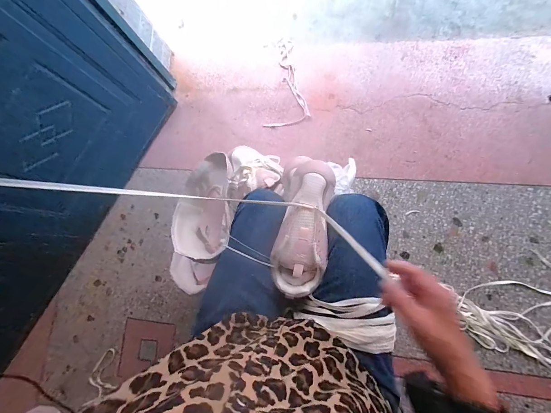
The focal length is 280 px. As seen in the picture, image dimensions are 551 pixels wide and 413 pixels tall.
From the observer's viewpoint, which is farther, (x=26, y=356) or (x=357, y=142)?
(x=26, y=356)

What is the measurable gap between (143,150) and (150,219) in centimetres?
27.2

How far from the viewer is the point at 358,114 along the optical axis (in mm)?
1014

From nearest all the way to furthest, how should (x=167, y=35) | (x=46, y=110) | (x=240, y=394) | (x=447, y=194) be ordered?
(x=240, y=394) < (x=46, y=110) < (x=447, y=194) < (x=167, y=35)

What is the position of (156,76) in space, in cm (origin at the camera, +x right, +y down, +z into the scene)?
(-43.6, -47.7, 103.1)

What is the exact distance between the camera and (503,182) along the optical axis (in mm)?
948

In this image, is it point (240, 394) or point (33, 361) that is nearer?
point (240, 394)

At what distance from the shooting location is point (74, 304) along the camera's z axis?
1095 millimetres

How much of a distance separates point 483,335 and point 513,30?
1158mm

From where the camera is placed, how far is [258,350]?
1.139 feet

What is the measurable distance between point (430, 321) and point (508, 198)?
0.855m

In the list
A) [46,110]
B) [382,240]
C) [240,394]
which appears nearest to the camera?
[240,394]

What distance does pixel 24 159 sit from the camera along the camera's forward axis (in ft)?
2.514

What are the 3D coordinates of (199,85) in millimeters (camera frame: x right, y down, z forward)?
(-306, -489, 1135)

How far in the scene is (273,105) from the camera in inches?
42.40

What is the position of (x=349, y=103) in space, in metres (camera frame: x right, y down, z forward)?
(0.272, -0.377, 1.029)

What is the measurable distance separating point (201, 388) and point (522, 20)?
1641 millimetres

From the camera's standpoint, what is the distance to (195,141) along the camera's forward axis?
106.9cm

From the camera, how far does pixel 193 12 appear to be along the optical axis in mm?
1321

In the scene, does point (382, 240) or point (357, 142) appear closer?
point (382, 240)

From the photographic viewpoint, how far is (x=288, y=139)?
1.016m

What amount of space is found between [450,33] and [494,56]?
190 millimetres

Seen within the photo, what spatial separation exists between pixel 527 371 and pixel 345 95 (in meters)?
1.031
